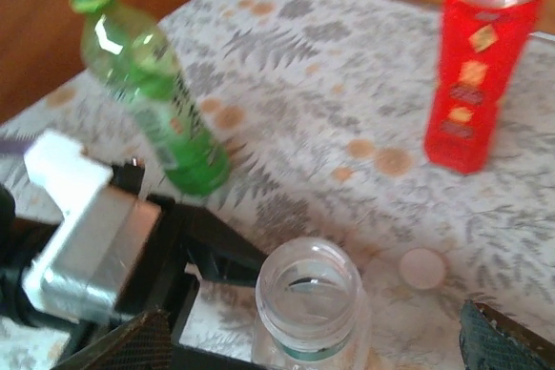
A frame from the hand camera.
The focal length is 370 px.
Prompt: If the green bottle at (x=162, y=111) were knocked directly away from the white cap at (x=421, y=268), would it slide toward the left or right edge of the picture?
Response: Left

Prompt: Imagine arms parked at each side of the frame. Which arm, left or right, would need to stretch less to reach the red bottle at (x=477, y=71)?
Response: Right

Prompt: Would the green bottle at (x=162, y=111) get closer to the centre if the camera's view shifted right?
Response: No

